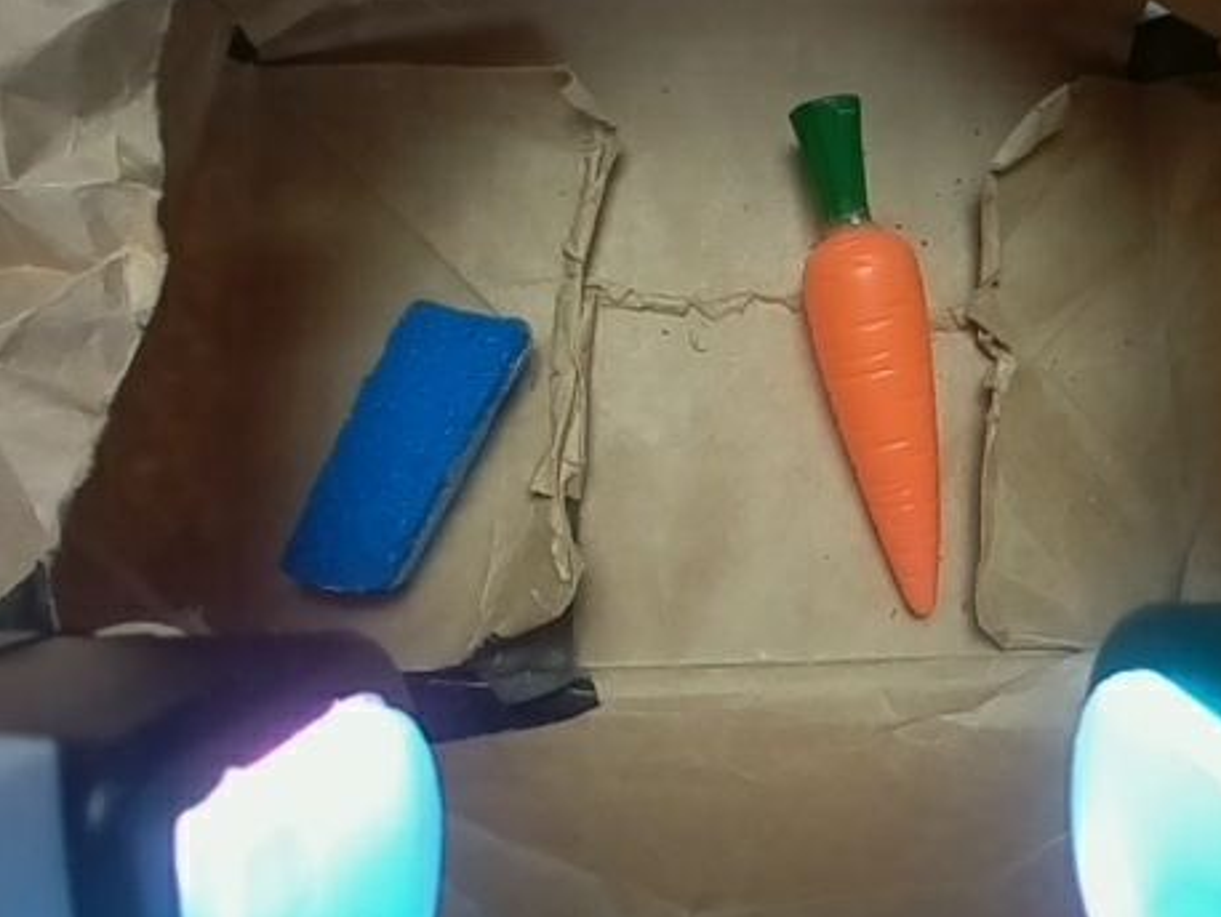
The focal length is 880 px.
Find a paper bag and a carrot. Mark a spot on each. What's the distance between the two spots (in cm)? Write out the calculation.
Paper bag: pixel (715, 531), depth ≈ 22.0 cm
Carrot: pixel (875, 401), depth ≈ 20.5 cm
Offset across the image ≈ 5.0 cm
Depth offset = 22.0 − 20.5 = 1.5 cm
Straight-line distance = √(offset across the image² + depth offset²) = √(5.0² + 1.5²) = 5.2 cm
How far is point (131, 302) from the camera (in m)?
0.123
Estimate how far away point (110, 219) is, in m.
0.122
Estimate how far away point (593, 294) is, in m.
0.222
